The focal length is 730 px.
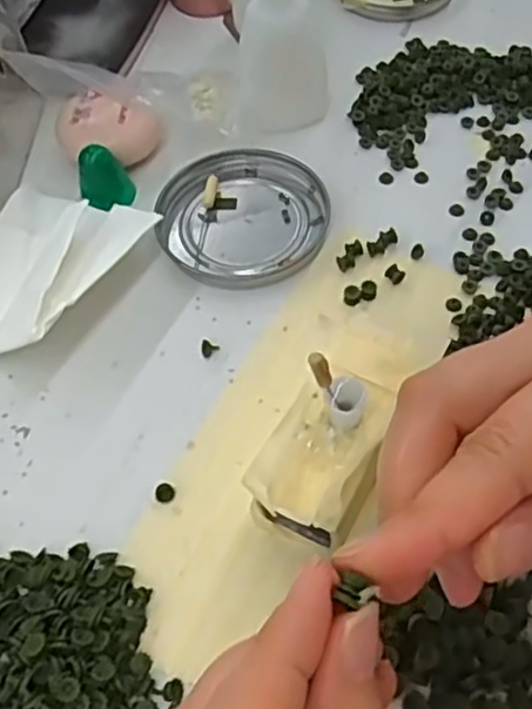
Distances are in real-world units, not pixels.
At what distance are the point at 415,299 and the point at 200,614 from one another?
15.6 centimetres

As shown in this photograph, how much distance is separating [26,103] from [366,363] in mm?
248

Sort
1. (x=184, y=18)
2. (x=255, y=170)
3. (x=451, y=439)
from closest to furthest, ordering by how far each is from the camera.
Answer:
(x=451, y=439), (x=255, y=170), (x=184, y=18)

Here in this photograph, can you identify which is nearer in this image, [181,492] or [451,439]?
[451,439]

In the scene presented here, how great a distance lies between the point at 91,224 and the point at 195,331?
0.074 meters

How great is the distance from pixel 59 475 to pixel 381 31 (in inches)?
12.17

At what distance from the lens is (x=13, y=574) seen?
0.880 feet

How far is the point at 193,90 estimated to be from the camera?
1.221 ft

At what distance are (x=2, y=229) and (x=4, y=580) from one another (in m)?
0.159

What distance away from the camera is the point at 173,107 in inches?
14.23

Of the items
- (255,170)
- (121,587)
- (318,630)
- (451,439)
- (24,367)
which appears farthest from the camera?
(255,170)

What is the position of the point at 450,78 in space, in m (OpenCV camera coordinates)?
(0.102, -0.153, 0.385)

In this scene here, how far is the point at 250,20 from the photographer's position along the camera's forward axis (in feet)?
1.100

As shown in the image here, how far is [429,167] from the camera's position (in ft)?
1.179

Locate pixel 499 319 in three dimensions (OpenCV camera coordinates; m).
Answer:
(0.102, -0.015, 0.305)

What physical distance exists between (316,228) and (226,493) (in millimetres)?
134

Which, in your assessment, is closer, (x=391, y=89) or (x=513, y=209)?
(x=513, y=209)

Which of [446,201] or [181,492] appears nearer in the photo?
[181,492]

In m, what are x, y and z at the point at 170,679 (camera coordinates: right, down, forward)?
(-0.029, 0.105, 0.248)

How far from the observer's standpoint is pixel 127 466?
29.1 centimetres

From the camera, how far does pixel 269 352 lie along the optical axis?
0.310 m

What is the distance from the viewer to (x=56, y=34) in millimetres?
426

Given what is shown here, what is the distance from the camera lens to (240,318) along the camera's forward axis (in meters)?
0.320
